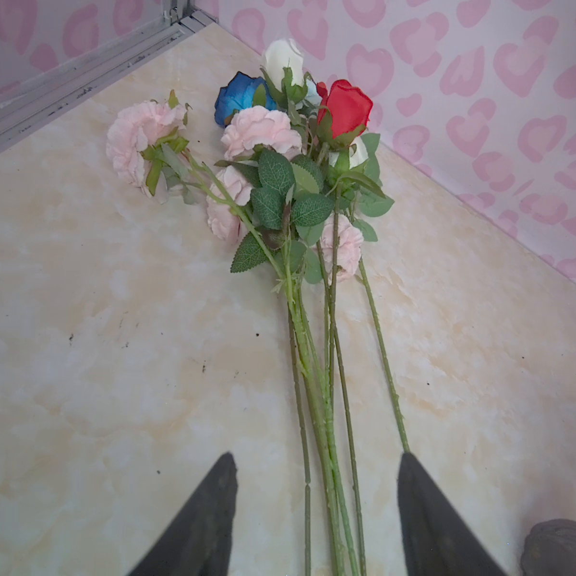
Q: If a robot used the dark blue bloom's position as its estimate of where the red rose @ x=347, y=102 is, which way would that estimate be off in the image, right or left?
A: left
Q: If the pale pink flower @ x=258, y=125 started tipping sideways toward the red rose @ x=347, y=102, which side of the pale pink flower @ x=258, y=125, right or left as the camera sees it, would need a brace?
A: right
